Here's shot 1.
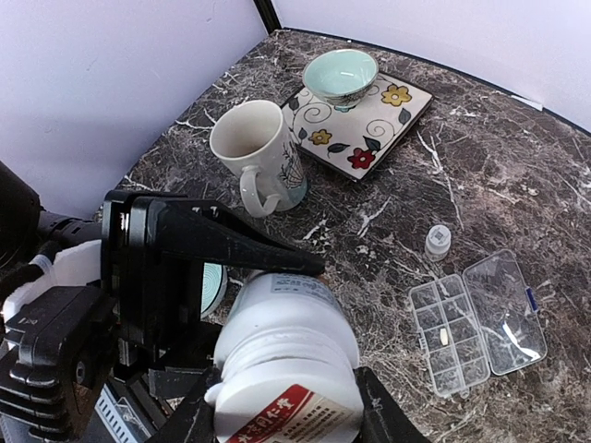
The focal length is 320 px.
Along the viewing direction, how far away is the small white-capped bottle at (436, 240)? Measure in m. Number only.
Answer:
0.314
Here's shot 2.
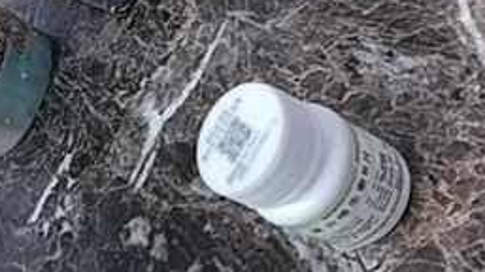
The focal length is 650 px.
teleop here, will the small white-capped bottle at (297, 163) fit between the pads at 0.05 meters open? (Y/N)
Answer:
Y
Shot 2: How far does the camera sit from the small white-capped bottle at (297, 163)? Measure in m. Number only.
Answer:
0.132
